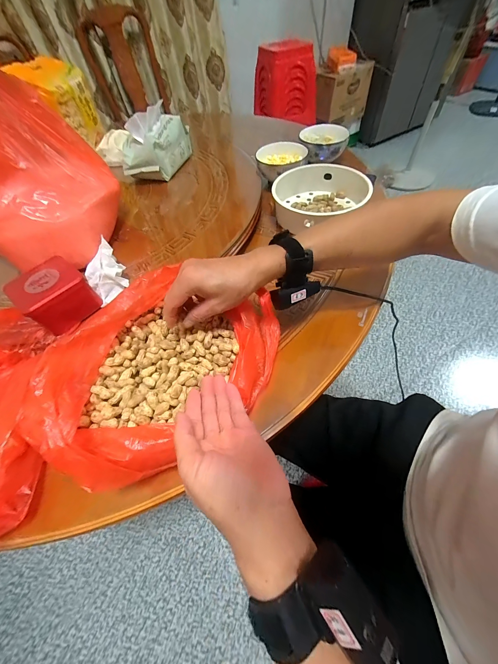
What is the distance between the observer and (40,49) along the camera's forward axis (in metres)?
1.348

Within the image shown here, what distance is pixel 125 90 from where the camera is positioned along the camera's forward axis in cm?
164.5

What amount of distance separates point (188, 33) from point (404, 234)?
221.0 centimetres

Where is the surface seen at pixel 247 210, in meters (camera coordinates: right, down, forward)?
(-0.005, -0.345, 0.720)

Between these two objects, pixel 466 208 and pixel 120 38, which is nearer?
pixel 466 208

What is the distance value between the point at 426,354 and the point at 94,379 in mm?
1386

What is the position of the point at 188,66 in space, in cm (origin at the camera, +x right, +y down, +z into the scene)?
(-39.9, -176.3, 168.5)

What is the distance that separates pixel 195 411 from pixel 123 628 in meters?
0.994

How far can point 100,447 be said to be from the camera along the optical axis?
28.4cm

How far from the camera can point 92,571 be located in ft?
2.829

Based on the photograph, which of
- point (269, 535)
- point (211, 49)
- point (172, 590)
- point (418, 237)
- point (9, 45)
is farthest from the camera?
point (211, 49)

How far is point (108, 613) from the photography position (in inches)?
31.60

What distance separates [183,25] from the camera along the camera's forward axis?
5.041ft

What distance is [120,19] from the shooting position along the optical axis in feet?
4.648

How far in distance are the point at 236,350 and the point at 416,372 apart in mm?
1146

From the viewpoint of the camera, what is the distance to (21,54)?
1.311 metres

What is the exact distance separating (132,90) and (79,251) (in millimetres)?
1909

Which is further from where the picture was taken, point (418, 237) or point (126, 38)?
point (126, 38)

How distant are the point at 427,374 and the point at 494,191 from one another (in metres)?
1.109

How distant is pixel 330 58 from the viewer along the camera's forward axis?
191.0 centimetres

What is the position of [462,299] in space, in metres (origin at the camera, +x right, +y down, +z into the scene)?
(1.169, -0.175, 1.389)

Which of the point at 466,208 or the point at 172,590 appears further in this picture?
the point at 172,590

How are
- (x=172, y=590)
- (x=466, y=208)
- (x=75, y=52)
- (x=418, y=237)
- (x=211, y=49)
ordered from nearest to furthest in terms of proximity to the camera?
1. (x=466, y=208)
2. (x=418, y=237)
3. (x=172, y=590)
4. (x=75, y=52)
5. (x=211, y=49)
